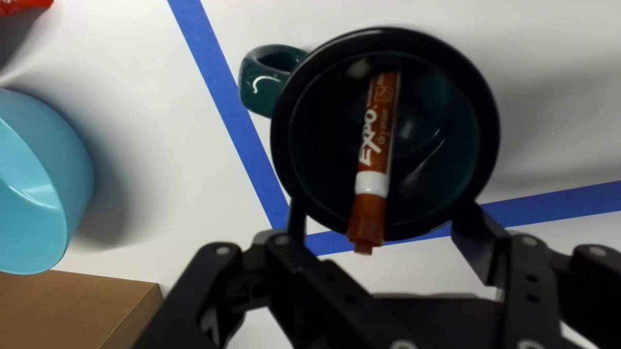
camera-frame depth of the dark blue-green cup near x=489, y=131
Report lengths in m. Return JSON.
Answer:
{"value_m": 0.148}
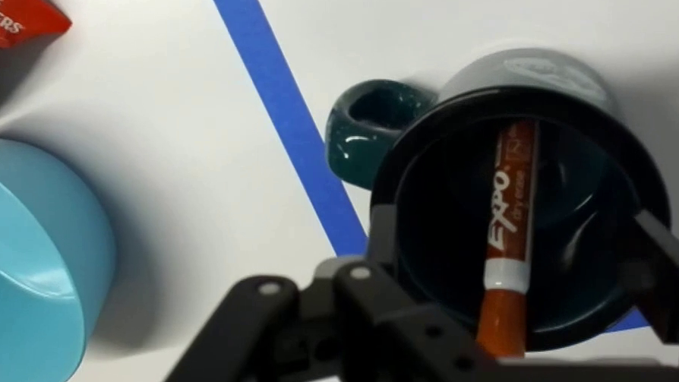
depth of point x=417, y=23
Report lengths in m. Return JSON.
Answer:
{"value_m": 0.258}
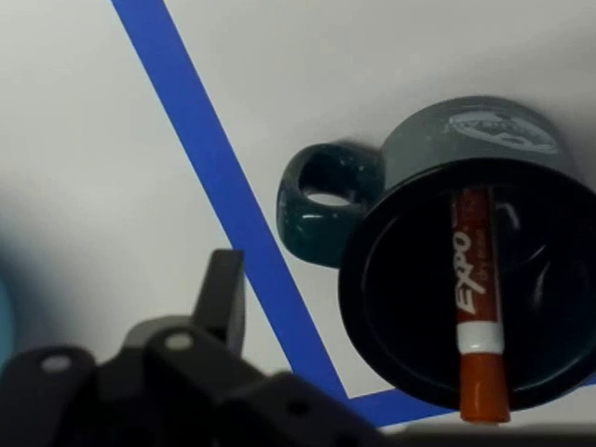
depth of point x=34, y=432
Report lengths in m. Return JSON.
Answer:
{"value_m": 0.093}
